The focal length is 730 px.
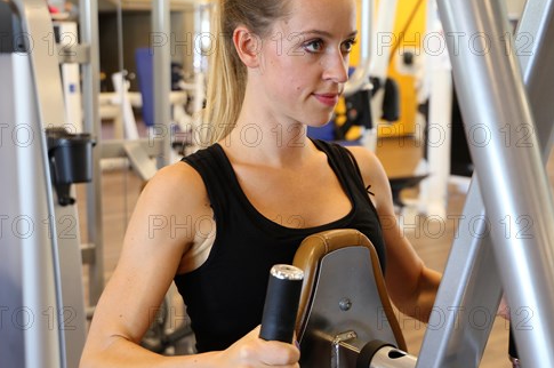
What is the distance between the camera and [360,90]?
3776 mm

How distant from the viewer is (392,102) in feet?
15.5

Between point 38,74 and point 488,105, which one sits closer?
point 488,105

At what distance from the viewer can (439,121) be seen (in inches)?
199

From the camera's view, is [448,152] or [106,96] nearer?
[448,152]

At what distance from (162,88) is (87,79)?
1.09 ft

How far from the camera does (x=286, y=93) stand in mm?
978

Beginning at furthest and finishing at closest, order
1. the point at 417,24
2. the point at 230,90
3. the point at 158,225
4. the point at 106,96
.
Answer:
the point at 417,24
the point at 106,96
the point at 230,90
the point at 158,225

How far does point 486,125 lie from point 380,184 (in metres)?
0.86

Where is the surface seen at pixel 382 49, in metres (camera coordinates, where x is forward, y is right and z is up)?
(4.87, 0.70, 0.89)

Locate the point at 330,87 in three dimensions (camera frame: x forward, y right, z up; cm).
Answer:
(95, 7, 12)

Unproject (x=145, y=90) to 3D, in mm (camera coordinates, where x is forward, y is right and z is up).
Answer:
(6220, -1124, 797)

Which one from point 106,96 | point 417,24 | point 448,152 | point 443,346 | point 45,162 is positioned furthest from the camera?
point 417,24

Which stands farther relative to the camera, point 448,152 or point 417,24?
point 417,24

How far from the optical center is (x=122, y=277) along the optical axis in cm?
96

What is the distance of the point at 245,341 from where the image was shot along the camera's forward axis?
0.65 meters

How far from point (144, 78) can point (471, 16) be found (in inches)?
239

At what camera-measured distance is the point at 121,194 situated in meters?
5.77

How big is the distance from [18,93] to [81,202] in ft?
11.7

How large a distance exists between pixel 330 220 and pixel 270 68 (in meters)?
0.24

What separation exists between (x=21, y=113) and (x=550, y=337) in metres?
1.55

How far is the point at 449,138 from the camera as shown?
5332 millimetres

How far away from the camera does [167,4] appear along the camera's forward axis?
2.73 meters
